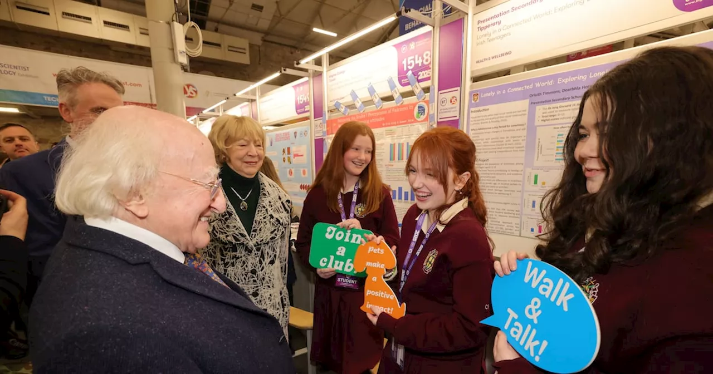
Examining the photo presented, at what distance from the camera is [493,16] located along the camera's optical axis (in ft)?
6.65

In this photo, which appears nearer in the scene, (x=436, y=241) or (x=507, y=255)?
(x=507, y=255)

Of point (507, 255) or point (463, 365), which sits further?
point (463, 365)

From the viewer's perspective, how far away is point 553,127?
5.78ft

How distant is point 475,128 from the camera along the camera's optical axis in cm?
218

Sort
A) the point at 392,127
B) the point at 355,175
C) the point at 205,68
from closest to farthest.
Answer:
the point at 355,175 → the point at 392,127 → the point at 205,68

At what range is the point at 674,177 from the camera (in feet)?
2.07

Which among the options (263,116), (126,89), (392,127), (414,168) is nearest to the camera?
(414,168)

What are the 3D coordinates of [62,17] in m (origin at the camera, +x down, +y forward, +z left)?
(-3.88, 6.71, 6.73)

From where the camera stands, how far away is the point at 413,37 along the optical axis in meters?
2.59

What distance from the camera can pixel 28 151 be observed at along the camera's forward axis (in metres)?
3.46

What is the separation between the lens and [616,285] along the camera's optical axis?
0.66 meters

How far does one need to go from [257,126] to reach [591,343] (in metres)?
1.80

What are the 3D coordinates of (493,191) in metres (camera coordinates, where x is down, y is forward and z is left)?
(0.03, 2.11, -0.99)

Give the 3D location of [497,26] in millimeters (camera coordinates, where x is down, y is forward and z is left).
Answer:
(-1095, 2006, -965)

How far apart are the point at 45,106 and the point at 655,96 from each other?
9337mm

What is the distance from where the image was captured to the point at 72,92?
5.01ft

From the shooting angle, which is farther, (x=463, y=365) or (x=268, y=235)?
(x=268, y=235)

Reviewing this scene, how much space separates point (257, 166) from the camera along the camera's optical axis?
1.73m

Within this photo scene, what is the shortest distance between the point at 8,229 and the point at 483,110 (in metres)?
2.52

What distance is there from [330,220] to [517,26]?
1.75 m

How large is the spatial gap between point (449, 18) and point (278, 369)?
2498 millimetres

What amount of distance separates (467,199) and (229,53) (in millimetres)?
9668
